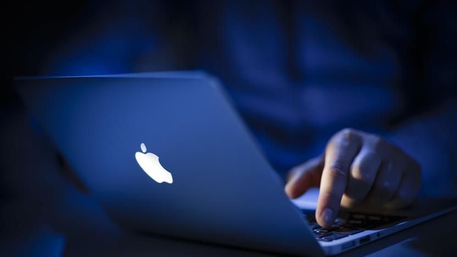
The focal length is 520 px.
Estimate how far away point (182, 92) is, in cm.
45.5
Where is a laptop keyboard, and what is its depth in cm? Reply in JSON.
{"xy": [348, 224], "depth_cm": 58.3}
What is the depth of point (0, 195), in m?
0.843
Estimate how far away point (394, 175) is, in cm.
66.4
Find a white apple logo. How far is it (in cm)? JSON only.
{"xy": [152, 166], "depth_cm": 54.0}
